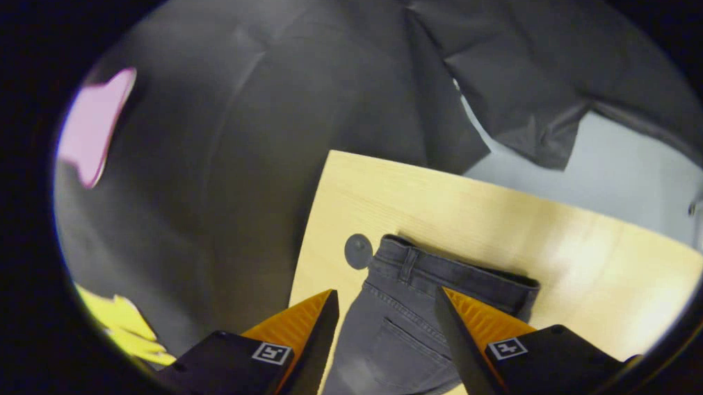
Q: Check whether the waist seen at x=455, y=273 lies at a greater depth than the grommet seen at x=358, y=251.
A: No.
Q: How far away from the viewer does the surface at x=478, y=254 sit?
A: 18.7 centimeters.
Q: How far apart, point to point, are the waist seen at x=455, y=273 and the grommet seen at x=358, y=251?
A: 15.0 centimeters.
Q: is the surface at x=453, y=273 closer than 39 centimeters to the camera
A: Yes.
